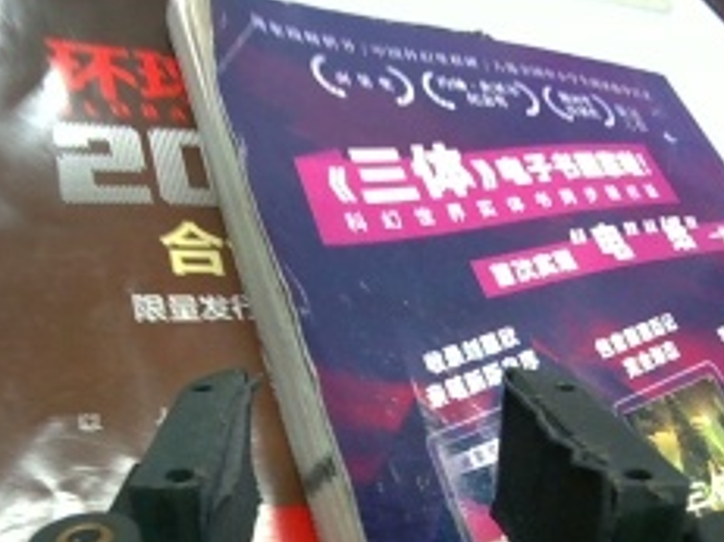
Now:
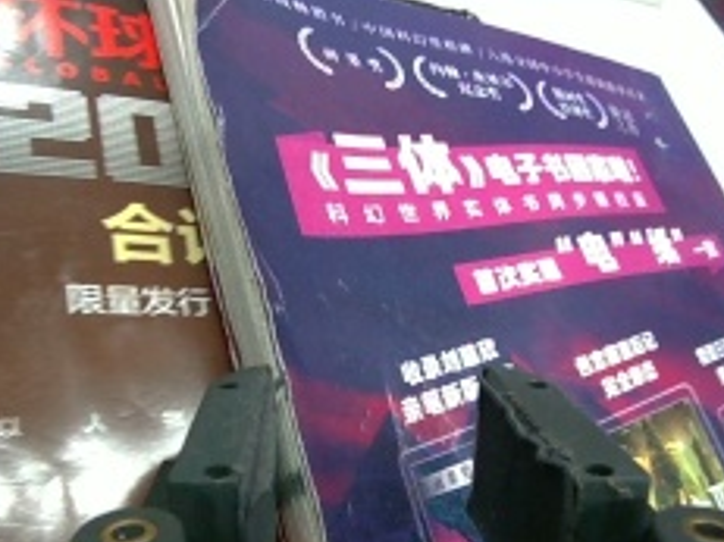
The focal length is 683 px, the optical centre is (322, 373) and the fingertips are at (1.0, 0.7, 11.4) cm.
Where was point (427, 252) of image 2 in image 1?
[444, 251]
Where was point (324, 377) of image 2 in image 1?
[349, 370]
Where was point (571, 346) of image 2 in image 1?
[591, 330]
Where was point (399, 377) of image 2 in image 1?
[423, 367]
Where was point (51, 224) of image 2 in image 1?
[116, 244]
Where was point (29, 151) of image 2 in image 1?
[93, 183]
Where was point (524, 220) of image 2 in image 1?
[538, 217]
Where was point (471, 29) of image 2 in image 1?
[475, 44]
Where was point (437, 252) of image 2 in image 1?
[454, 251]
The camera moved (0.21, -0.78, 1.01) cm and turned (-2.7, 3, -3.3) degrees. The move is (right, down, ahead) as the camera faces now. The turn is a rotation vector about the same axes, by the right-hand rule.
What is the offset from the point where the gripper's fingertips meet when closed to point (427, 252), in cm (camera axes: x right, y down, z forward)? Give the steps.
Match in image 1: (444, 251)
Lens distortion: small
Without the rotation = (444, 251) rotated by (2.7, -3, 3.3) degrees = (416, 225)
Parallax in y = 225 − 252 = -27 px
Pixels from centre = 225 − 373 = -148 px
Depth = (focal length × move down − pixels from centre × move ahead) ÷ parallax = (683 × (-0.78) − (-148) × 1.01) ÷ (-27) = (-532.74 − (-149.48)) ÷ (-27) = -383.26 ÷ (-27) = 14.2 cm
Right of the camera = (x − centre x) × depth ÷ focal length = (427 − 322) × 14.2 ÷ 683 = 2.2 cm
Down from the camera = (y − centre y) × depth ÷ focal length = (252 − 373) × 14.2 ÷ 683 = -2.5 cm
Offset = (right, down, depth) − fingertips = (2.2, -2.5, 14.2) − (1.0, 0.7, 11.4) = (1.2, -3.2, 2.8) cm
Would closing now pinch that exact spot? no
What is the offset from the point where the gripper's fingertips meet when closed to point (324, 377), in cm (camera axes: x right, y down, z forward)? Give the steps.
Match in image 1: (349, 370)
Lens distortion: small
Without the rotation = (349, 370) rotated by (2.7, -3, 3.3) degrees = (314, 338)
Parallax in y = 338 − 377 = -39 px
Pixels from centre = 338 − 373 = -35 px
Depth = (focal length × move down − pixels from centre × move ahead) ÷ parallax = (683 × (-0.78) − (-35) × 1.01) ÷ (-39) = (-532.74 − (-35.35)) ÷ (-39) = -497.39 ÷ (-39) = 12.8 cm
Right of the camera = (x − centre x) × depth ÷ focal length = (324 − 322) × 12.8 ÷ 683 = 0.0 cm
Down from the camera = (y − centre y) × depth ÷ focal length = (377 − 373) × 12.8 ÷ 683 = 0.1 cm
Offset = (right, down, depth) − fingertips = (0.0, 0.1, 12.8) − (1.0, 0.7, 11.4) = (-1.0, -0.6, 1.4) cm
Would closing now pinch that exact spot? no
